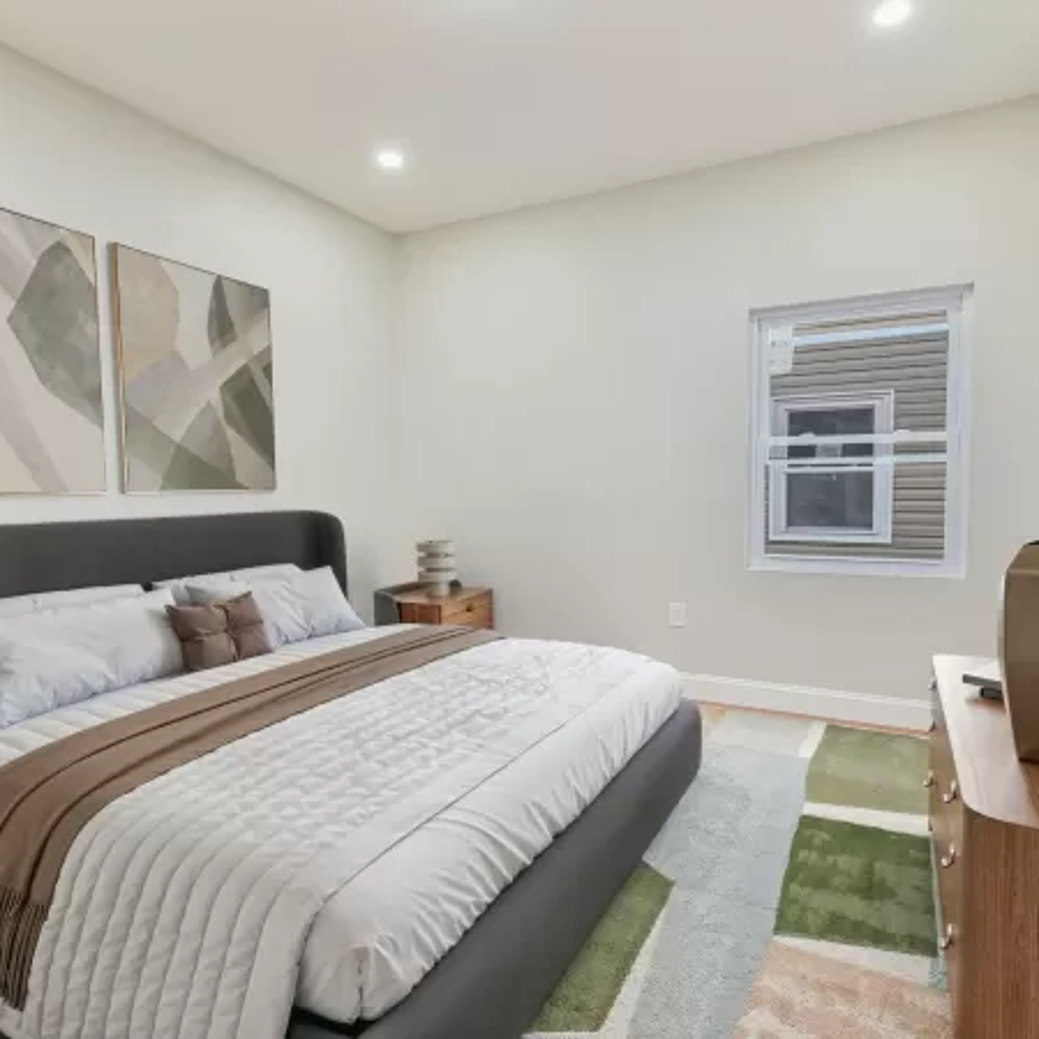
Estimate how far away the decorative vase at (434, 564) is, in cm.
424.6
